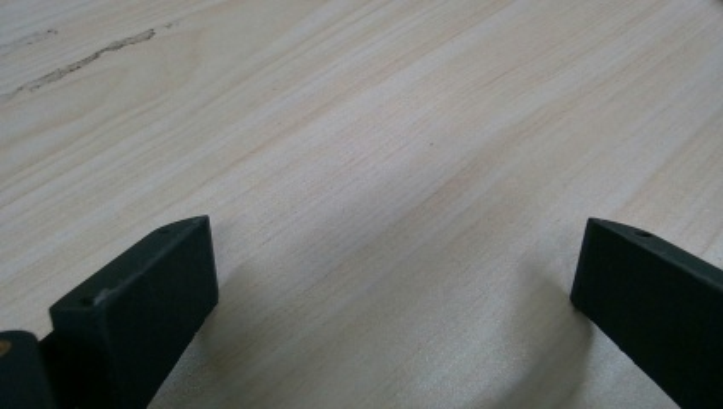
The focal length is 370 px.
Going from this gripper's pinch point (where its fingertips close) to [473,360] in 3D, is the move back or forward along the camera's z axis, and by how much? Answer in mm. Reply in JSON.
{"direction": "back", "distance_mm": 21}

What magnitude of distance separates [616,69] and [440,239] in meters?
0.099

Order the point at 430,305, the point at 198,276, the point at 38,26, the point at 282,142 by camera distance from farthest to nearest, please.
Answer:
the point at 38,26 > the point at 282,142 > the point at 430,305 > the point at 198,276

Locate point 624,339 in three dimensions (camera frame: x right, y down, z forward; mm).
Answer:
(51, 26, 71)

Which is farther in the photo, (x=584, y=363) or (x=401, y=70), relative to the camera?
(x=401, y=70)

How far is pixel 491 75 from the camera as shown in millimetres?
135

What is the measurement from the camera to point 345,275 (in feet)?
0.335

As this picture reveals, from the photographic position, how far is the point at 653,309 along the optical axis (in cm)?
6.5

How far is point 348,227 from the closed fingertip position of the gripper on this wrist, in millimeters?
14

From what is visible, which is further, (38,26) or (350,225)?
(38,26)

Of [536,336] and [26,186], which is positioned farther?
[26,186]

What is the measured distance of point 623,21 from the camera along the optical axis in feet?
0.488

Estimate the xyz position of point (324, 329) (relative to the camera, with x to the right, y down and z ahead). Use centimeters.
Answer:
(-1.0, 3.2, 9.6)

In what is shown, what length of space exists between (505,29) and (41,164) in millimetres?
173

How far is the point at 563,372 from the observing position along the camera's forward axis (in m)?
0.091

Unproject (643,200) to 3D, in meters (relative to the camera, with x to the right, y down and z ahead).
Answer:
(0.086, -0.001, 0.112)

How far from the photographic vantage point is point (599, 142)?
4.80 inches

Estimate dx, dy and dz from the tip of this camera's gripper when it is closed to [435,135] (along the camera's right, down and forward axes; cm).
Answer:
(1.5, -3.1, 1.0)

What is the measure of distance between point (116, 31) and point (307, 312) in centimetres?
13.7

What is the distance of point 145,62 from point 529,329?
158mm

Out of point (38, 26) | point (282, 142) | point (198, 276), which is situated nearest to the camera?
point (198, 276)

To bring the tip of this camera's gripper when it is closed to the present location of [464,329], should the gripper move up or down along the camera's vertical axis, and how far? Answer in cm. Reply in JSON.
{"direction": "down", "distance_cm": 2.5}

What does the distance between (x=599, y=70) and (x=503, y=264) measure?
0.293ft

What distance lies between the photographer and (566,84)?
0.134 meters

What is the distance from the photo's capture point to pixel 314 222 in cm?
10.9

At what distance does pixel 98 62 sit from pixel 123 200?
6.5 cm

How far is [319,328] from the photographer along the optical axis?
9.6cm
